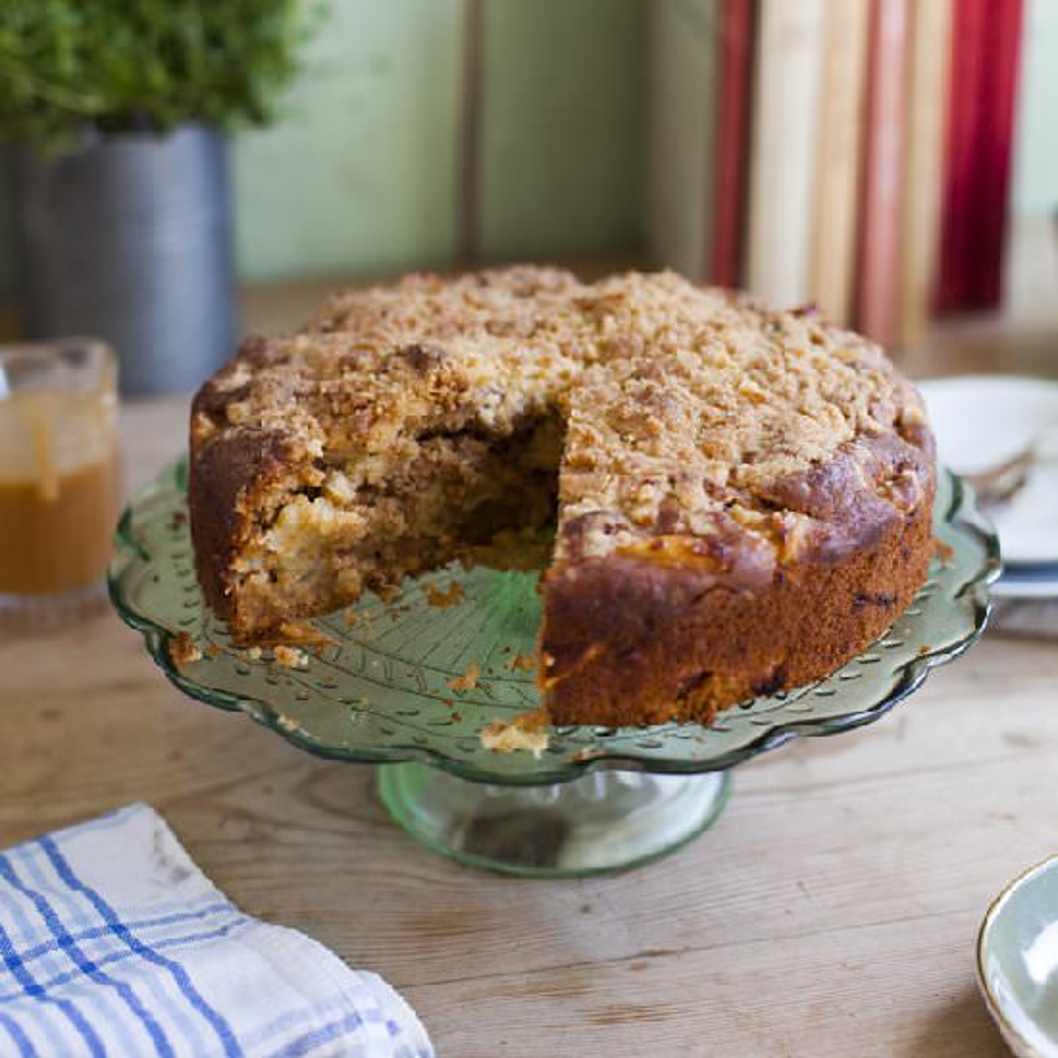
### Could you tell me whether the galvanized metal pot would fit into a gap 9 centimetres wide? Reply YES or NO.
NO.

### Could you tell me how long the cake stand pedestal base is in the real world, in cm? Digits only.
10.3

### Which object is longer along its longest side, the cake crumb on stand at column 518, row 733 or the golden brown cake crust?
golden brown cake crust

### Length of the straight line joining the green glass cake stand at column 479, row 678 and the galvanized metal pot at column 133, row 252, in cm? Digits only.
40.8

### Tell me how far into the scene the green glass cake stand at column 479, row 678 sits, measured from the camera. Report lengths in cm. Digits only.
72.3

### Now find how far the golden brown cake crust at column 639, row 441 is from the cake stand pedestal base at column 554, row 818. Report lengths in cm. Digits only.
12.4

